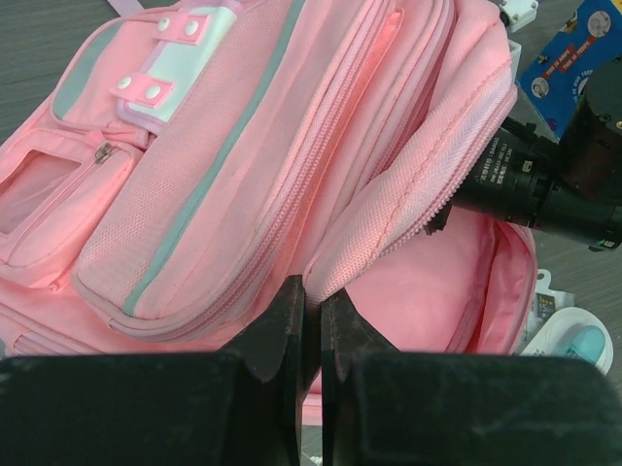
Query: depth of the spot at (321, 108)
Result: It's roughly 0.155 metres from the lens.
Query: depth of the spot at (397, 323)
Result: It's roughly 0.346 metres from the lens.
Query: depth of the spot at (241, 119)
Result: It's roughly 0.179 metres from the lens.
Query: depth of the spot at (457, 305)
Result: It's roughly 0.354 metres from the lens.
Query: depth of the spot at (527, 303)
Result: It's roughly 0.328 metres from the lens.
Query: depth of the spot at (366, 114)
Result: It's roughly 0.155 metres from the lens.
